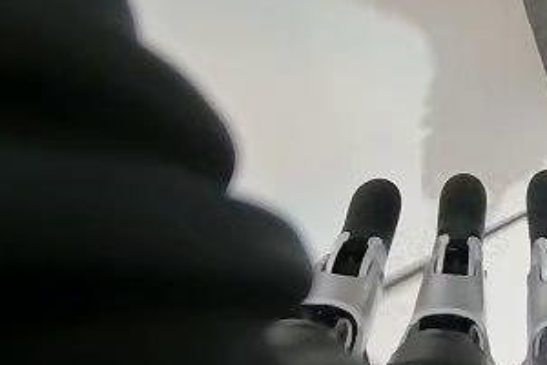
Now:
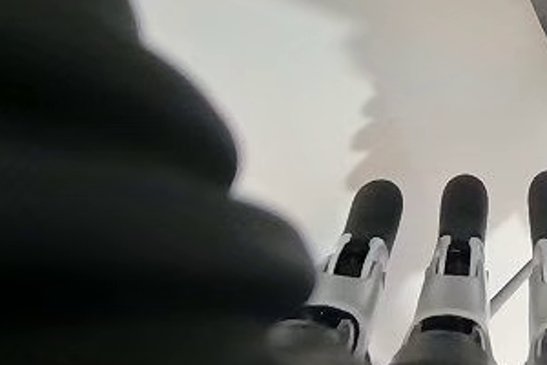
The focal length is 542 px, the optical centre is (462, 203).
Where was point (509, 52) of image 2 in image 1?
[489, 42]
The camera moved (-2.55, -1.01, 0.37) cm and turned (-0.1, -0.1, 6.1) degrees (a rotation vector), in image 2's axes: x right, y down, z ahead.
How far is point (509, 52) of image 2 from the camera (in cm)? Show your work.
Same point in image 1: (489, 42)
Lens distortion: small
With the camera's turn undone = (489, 42) rotated by (0.1, 0.1, -6.1) degrees = (473, 39)
Disparity in x = 473 − 509 = -36 px
Pixels from centre = 473 − 462 = 11 px
Depth = (focal length × move right − pixels from centre × move ahead) ÷ disparity = (542 × (-2.55) − 11 × 0.37) ÷ (-36) = (-1382.1 − 4.07) ÷ (-36) = -1386.17 ÷ (-36) = 38.5 cm
